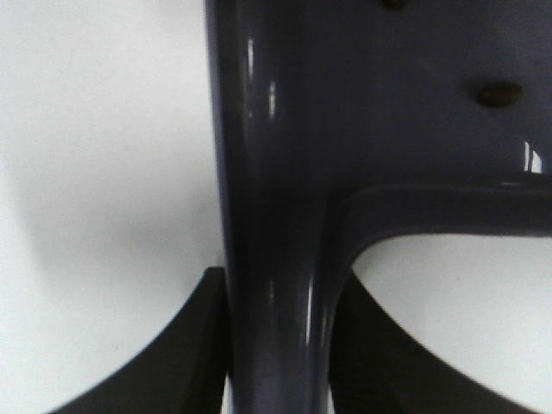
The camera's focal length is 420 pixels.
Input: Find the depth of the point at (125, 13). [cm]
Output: around 10.3 centimetres
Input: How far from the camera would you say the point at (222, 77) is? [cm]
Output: around 11.3 centimetres
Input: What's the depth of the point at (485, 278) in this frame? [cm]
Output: around 13.2 centimetres
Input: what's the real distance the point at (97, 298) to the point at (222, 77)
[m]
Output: around 0.084 metres
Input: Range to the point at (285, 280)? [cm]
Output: around 12.9 centimetres
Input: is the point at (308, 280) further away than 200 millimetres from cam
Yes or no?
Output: no
